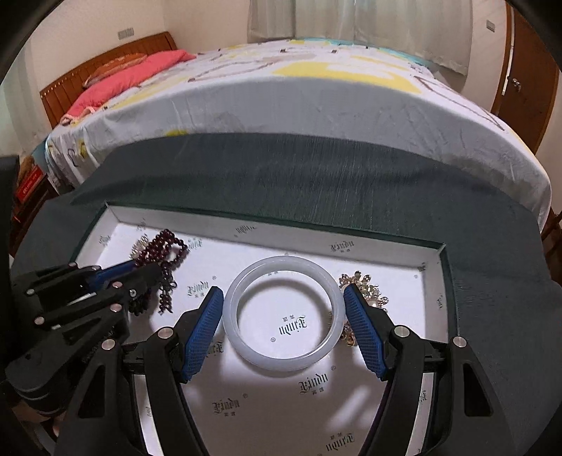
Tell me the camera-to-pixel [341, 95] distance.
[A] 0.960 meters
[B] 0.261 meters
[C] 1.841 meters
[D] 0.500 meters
[B]
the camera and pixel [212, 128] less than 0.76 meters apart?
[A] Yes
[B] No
[A]
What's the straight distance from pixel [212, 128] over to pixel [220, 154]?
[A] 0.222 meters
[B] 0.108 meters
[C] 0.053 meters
[B]
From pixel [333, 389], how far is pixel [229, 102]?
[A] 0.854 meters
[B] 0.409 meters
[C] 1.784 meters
[B]
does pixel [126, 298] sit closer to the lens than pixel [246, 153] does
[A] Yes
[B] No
[A]
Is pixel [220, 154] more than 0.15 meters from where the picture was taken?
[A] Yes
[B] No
[A]
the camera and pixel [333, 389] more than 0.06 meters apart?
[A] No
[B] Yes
[B]
